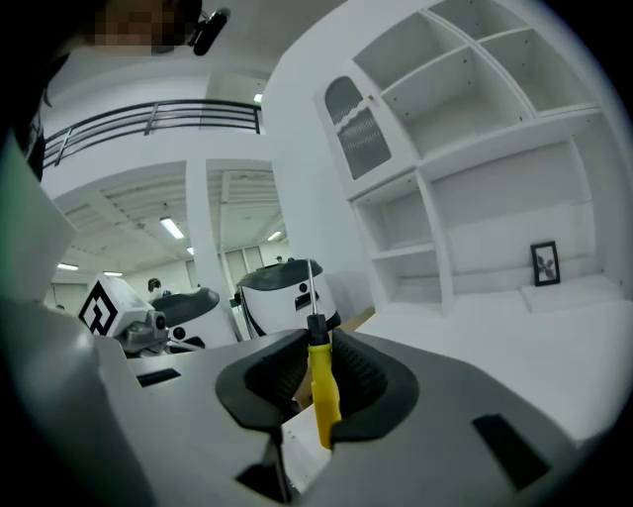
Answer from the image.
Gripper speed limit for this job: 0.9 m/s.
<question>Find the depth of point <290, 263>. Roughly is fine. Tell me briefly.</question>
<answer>Point <290, 263> appears at a camera distance of 90 centimetres.</answer>
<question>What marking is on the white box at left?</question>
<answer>a black diamond-shaped logo</answer>
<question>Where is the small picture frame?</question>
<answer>on the white shelf unit's ledge</answer>
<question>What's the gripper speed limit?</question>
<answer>The gripper speed limit is 0.9 m/s.</answer>
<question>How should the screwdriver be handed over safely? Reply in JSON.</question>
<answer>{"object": "screwdriver", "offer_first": "handle", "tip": "point away from people", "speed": "slow"}</answer>
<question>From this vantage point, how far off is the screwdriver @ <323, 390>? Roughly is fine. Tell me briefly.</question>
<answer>In camera coordinates, the screwdriver @ <323, 390> has a depth of 9 centimetres.</answer>
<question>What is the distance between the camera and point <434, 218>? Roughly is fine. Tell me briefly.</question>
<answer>Point <434, 218> lies at roughly 41 centimetres from the camera.</answer>
